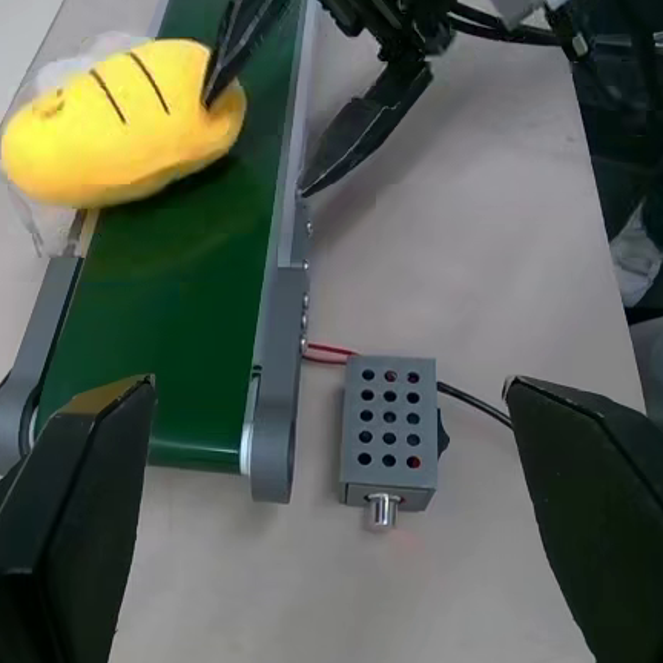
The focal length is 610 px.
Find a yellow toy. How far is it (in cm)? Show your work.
Pixel: (126, 129)
Edges: (16, 185), (200, 90)
Size in pixels = √((200 - 16)² + (185 - 90)²) = 207 px
True size ≈ 8.4 cm
Depth = focal length × true size / size in pixels = 610 × 8.4 / 207 = 24.8 cm
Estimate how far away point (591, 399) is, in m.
0.083
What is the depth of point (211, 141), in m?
0.256
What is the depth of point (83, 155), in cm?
23.7
